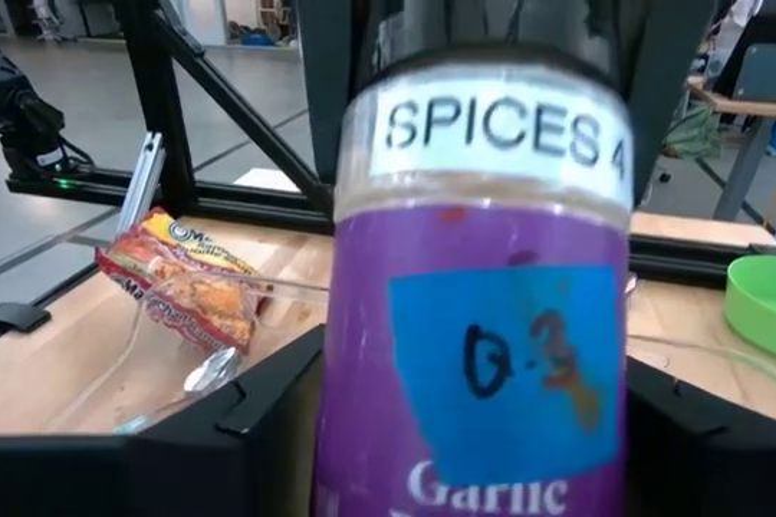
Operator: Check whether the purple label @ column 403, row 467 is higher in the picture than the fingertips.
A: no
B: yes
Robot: A
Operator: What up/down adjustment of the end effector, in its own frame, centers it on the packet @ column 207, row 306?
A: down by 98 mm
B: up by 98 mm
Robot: A
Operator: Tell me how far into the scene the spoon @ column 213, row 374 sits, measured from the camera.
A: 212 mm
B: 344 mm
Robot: B
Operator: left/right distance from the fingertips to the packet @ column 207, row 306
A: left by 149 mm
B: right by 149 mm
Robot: A
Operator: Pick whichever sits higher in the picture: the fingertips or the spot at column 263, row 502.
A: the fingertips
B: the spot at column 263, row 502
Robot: A
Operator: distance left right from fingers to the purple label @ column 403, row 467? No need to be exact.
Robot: Left by 9 mm
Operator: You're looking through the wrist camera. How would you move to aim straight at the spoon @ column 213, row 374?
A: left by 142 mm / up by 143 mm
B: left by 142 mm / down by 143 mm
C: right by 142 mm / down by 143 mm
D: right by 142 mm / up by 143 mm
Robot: B
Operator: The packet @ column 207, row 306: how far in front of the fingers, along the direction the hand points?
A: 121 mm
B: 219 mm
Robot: B
